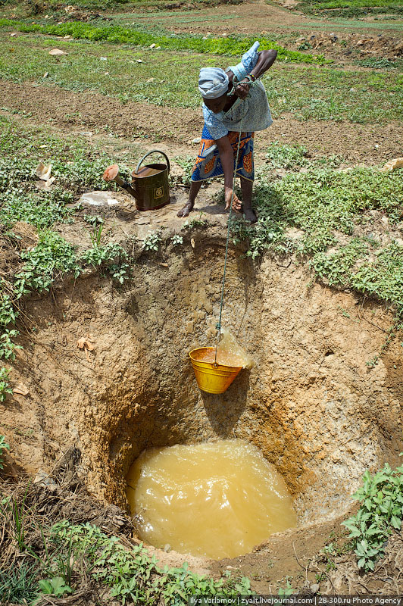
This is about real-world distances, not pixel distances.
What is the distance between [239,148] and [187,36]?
1041 centimetres

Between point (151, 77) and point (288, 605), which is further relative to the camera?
point (151, 77)

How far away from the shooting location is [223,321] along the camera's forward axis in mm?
4582

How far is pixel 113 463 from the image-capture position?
380cm

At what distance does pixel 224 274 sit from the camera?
4.04 m

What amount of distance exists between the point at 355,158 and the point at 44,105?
5.13 m

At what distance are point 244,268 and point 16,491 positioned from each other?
280cm

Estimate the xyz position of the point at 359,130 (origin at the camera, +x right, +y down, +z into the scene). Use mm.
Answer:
(2308, -2519, 6117)

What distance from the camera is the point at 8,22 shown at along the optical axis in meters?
14.0

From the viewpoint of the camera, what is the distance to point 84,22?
14195 mm

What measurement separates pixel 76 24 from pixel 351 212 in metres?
13.4

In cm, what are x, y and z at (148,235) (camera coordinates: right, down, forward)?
(-53, -67, 412)

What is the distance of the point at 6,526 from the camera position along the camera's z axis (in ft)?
8.39

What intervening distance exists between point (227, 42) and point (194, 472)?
1092 cm

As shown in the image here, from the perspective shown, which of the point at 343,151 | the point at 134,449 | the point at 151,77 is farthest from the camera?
the point at 151,77

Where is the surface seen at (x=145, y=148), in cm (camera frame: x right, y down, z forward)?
(-77, -209, 568)

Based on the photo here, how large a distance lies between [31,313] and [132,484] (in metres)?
1.95

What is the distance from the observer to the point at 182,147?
5.81 meters

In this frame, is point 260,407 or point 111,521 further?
point 260,407

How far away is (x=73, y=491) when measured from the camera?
9.78ft

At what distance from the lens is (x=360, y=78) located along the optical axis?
27.2ft

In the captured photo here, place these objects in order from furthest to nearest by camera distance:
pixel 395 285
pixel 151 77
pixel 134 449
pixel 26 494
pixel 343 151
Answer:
pixel 151 77
pixel 343 151
pixel 134 449
pixel 395 285
pixel 26 494

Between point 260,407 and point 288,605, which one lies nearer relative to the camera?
point 288,605
